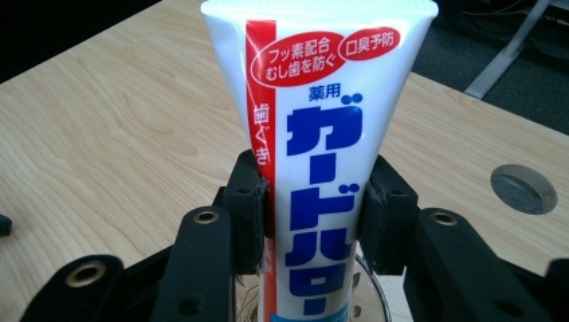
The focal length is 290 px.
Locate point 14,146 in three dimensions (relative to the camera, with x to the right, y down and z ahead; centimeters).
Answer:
(-29.1, -1.5, 31.2)

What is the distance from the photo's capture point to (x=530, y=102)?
1.16 metres

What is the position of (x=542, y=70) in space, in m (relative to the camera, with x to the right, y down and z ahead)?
(1.130, -0.395, 1.265)

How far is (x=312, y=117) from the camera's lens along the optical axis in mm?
73

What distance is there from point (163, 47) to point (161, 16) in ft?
0.28

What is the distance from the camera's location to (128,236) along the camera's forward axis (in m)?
0.24

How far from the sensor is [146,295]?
0.06m

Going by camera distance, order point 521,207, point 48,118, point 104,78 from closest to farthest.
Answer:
point 521,207, point 48,118, point 104,78

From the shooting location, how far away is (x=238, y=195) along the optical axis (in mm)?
74

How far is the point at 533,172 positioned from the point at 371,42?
28.4cm

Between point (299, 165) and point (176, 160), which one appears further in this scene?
point (176, 160)

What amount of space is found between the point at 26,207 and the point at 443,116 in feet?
1.36

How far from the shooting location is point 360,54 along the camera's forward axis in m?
0.07

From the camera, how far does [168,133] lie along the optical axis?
309mm

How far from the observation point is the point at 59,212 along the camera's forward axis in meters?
0.26

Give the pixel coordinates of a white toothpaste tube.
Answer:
(322, 134)

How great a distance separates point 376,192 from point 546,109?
1.48 m

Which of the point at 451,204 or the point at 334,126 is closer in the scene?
the point at 334,126
